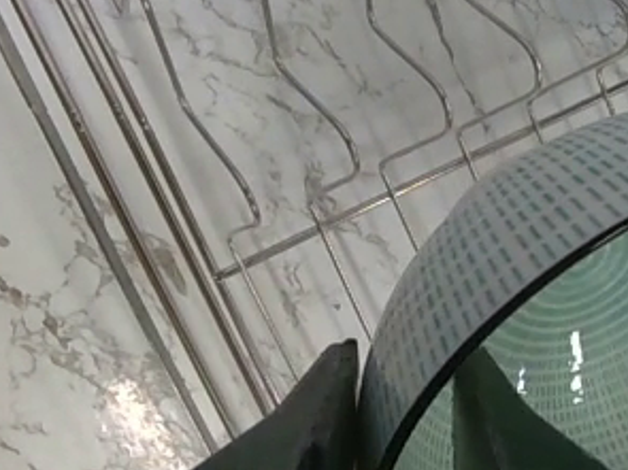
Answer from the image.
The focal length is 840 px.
- distance from camera to the spot at pixel <618, 315> (cm): 17.4
- depth reading for the spot at pixel <279, 86> (cm): 32.6
- the spot at pixel <109, 88> → the spot at pixel <156, 322> length (cm): 8.9
- distance the spot at pixel <5, 415> to the spot at pixel <279, 86> (cm): 16.0
- d(the spot at pixel <94, 383>, the spot at pixel <618, 315>) (cm): 21.3
